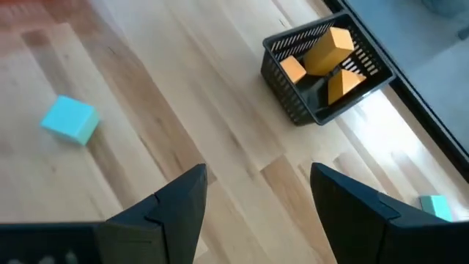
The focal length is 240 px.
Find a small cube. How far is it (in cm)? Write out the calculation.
Location: (70, 119)
Opposite edges: (62, 137), (79, 102)
Apparent size = sqrt((79 - 62)^2 + (137 - 102)^2) = 39 px
Actual size ≈ 3.2 cm
Depth = focal length * actual size / apparent size = 240 * 3.2 / 39 = 19.7 cm
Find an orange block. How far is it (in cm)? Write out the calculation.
Location: (294, 69)
Opposite edges: (285, 59), (301, 78)
Apparent size = sqrt((301 - 285)^2 + (78 - 59)^2) = 25 px
Actual size ≈ 3.0 cm
Depth = focal length * actual size / apparent size = 240 * 3.0 / 25 = 28.8 cm
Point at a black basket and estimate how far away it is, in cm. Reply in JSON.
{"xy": [302, 103], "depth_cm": 25.9}
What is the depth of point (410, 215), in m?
0.061
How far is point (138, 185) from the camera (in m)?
0.224
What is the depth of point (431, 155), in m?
0.369
